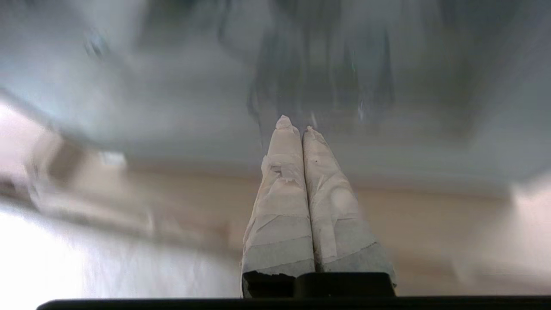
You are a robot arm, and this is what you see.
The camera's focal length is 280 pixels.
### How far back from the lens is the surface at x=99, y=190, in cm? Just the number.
31.9

